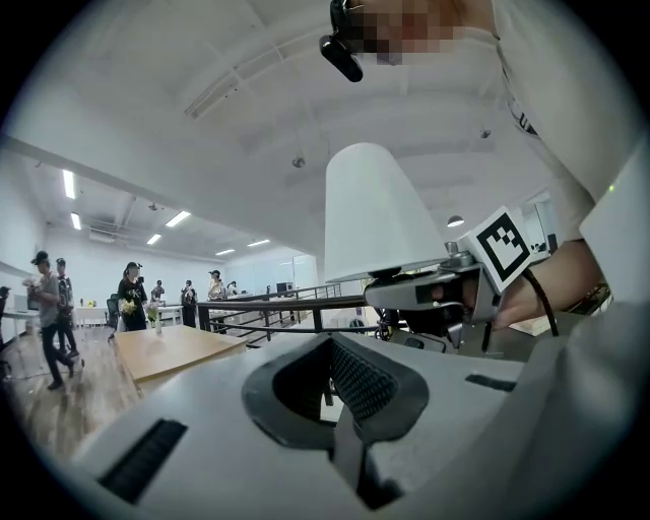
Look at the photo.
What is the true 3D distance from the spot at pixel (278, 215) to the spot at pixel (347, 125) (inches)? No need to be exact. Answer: It's about 98 in.
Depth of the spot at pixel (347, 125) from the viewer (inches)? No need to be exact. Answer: About 88 in.
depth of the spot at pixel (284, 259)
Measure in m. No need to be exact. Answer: 6.40 m from the camera.
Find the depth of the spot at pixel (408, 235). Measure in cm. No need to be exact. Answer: Estimated at 13 cm.
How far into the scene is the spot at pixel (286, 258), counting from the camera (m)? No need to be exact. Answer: 6.39 m or so.
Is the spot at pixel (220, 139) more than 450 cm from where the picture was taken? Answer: nope
